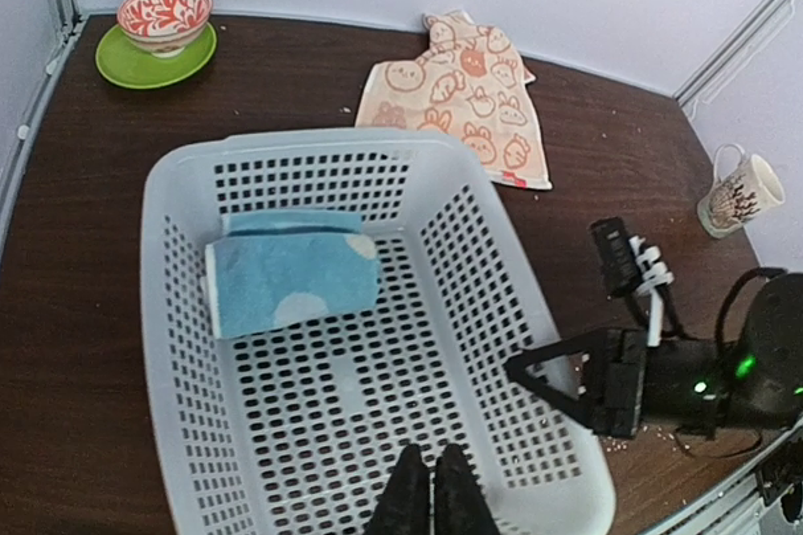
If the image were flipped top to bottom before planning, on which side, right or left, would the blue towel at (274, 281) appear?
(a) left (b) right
(a)
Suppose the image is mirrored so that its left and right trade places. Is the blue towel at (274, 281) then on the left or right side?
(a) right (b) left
(a)
